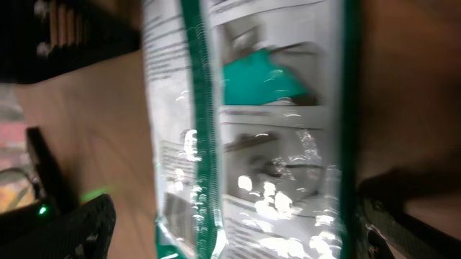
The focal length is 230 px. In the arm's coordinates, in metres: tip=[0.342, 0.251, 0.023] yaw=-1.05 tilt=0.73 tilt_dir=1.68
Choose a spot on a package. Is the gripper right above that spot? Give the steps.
Package: pixel (242, 57)
Spot straight below the gripper: (264, 191)
Offset right in the image ≈ -0.012 m
Offset up in the image ≈ 0.066 m
Image right, in the arm's axes = (cos(yaw), sin(yaw)) = (cos(-1.05), sin(-1.05)) = (0.498, -0.867)
Image up, in the arm's axes = (-sin(yaw), cos(yaw)) = (0.867, 0.498)
Move = offset right * image right + offset up * image up = -0.012 * (0.498, -0.867) + 0.066 * (0.867, 0.498) = (0.051, 0.043) m
Goal = tip + move = (0.342, 0.251) + (0.051, 0.043) = (0.393, 0.294) m
Length of the move = sqrt(0.051^2 + 0.043^2) = 0.067 m
Lined up (within 0.02 m)? 0.067 >= 0.02, so no
